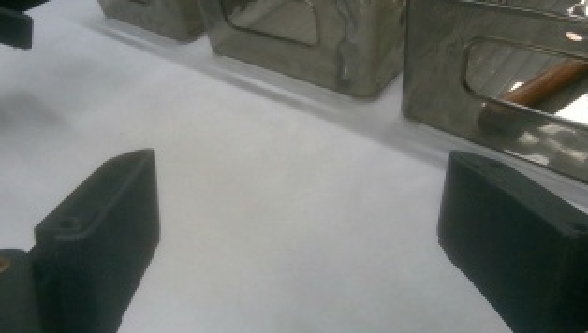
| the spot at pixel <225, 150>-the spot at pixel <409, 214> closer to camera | spot at pixel <409, 214> |
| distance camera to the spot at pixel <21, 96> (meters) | 0.322 |
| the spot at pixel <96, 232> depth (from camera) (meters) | 0.064 |
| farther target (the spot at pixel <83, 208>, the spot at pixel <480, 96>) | spot at pixel <480, 96> |
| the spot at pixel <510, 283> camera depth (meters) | 0.080 |
